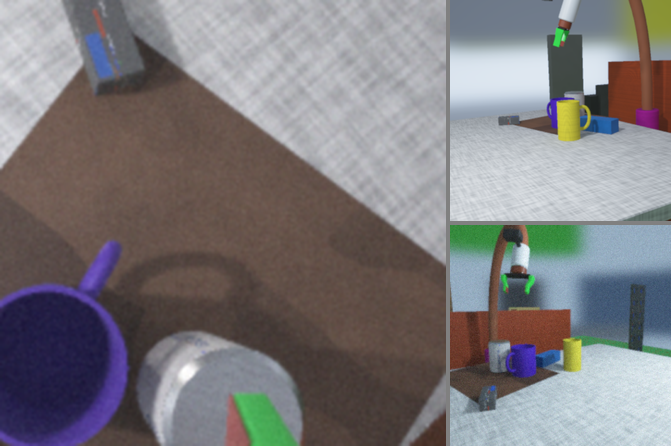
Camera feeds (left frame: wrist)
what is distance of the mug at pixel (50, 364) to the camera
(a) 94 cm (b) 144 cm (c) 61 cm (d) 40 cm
(d) 40 cm
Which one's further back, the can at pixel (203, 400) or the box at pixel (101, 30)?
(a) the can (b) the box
(b) the box
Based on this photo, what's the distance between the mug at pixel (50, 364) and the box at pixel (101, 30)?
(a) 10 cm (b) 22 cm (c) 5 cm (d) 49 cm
(b) 22 cm
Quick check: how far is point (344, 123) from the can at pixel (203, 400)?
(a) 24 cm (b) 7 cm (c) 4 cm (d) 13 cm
(a) 24 cm
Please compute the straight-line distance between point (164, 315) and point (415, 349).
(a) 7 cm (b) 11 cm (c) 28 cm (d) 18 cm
(d) 18 cm
